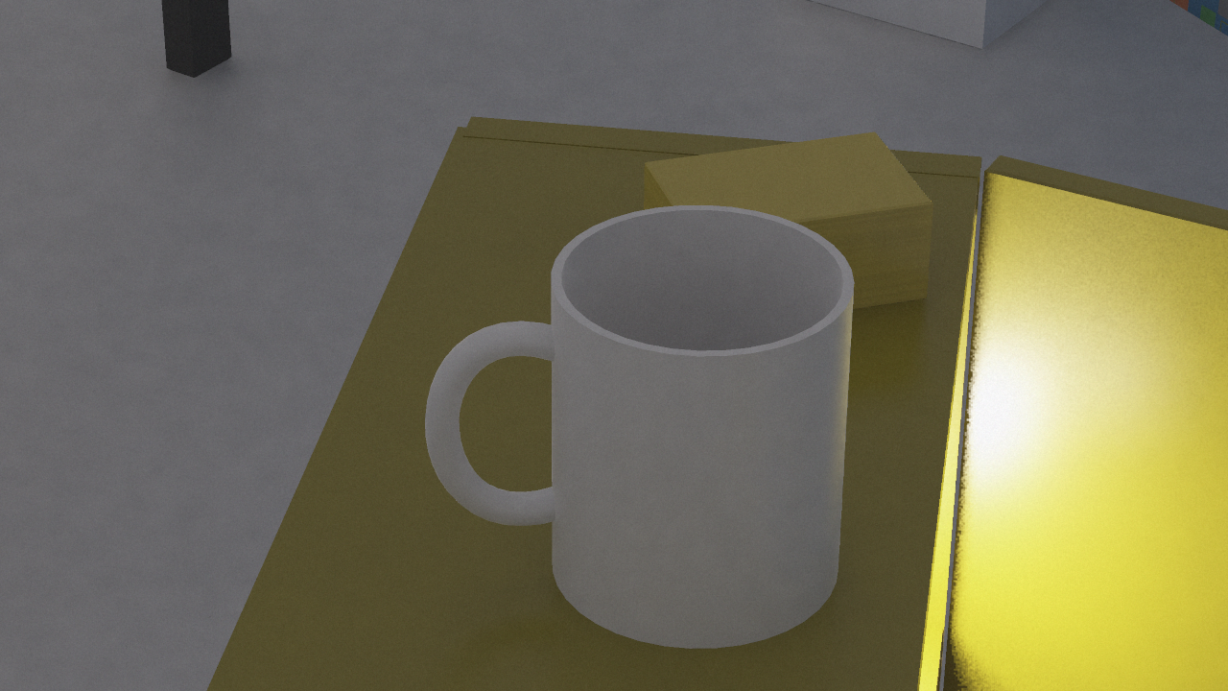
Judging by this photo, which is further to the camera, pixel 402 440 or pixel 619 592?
pixel 402 440

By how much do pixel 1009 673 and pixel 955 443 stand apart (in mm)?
111

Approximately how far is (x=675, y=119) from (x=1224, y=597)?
114.66 inches

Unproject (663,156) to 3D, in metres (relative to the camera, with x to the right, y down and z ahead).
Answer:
(0.018, -0.070, 1.132)

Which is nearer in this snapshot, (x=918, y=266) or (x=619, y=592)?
(x=619, y=592)

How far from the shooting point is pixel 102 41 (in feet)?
13.895

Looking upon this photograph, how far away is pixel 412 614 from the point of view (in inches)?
34.84

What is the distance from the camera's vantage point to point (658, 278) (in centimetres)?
90.2

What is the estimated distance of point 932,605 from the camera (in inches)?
48.06

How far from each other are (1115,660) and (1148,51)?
312.7cm

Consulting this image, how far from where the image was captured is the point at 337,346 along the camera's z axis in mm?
3538

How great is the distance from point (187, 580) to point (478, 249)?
83.54 inches

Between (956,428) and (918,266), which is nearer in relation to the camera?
(918,266)

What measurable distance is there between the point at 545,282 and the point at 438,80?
10.218ft

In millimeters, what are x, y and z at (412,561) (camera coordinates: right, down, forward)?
(-60, 65, 908)

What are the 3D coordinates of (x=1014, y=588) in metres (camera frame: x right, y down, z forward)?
(0.160, 0.097, 1.209)

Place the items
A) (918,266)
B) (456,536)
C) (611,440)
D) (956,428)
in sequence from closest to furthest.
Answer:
(611,440) → (456,536) → (918,266) → (956,428)

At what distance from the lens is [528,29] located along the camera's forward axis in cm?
428.0

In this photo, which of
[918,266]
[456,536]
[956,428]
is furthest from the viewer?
[956,428]

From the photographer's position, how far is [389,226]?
3787 mm

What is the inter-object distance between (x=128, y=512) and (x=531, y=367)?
2.299 metres

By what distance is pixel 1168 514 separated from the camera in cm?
115.7

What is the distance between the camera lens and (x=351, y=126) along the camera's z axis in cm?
402.0
